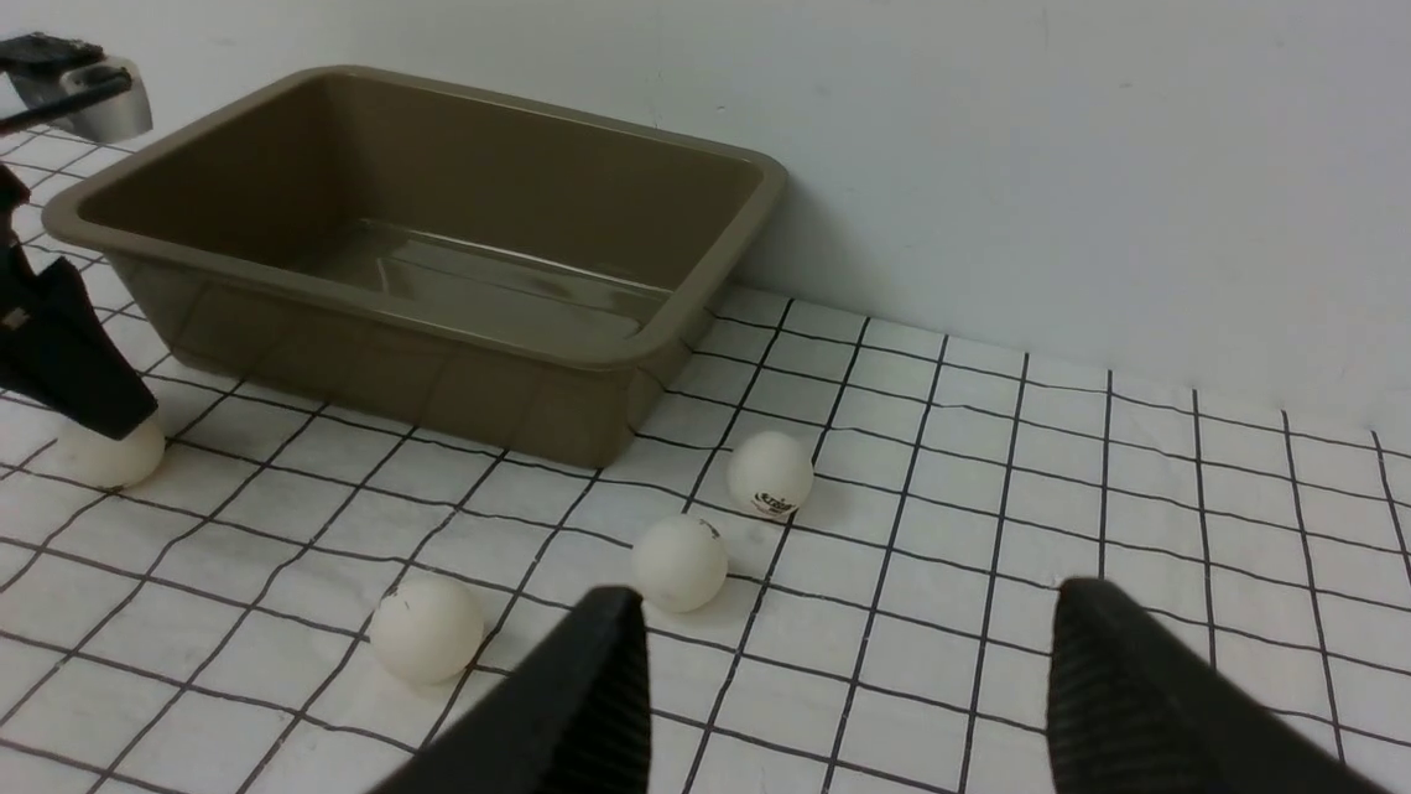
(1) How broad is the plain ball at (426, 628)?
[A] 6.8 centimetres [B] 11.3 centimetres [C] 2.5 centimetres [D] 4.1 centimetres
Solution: D
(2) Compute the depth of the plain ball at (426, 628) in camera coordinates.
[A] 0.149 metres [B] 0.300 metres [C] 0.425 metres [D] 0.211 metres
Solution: C
